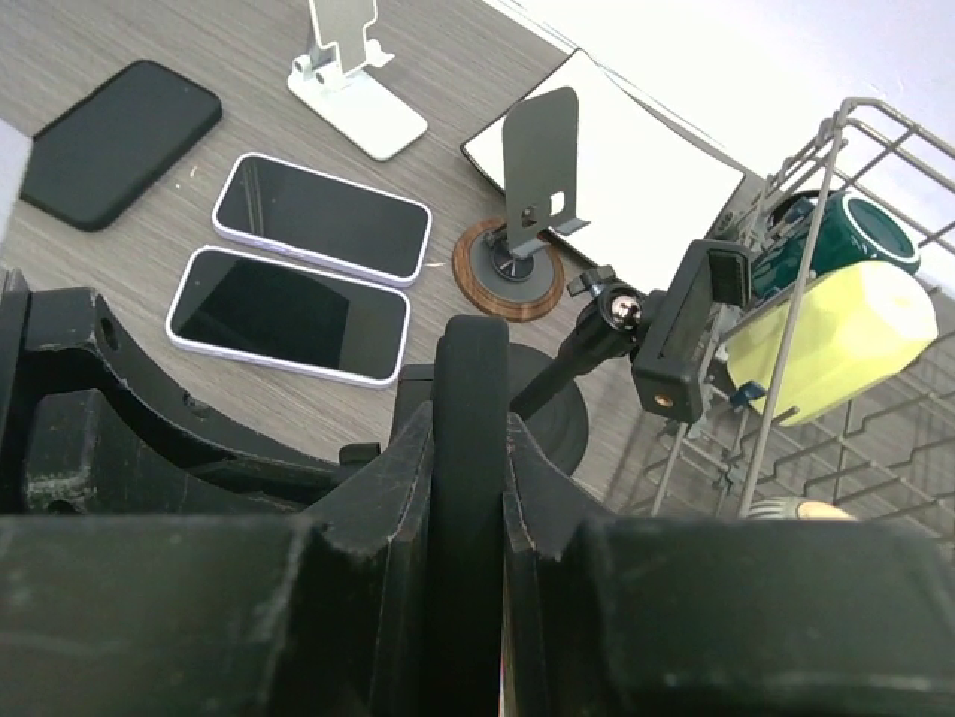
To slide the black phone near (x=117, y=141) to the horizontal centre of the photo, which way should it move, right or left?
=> Right
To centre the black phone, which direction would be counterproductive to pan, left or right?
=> Right
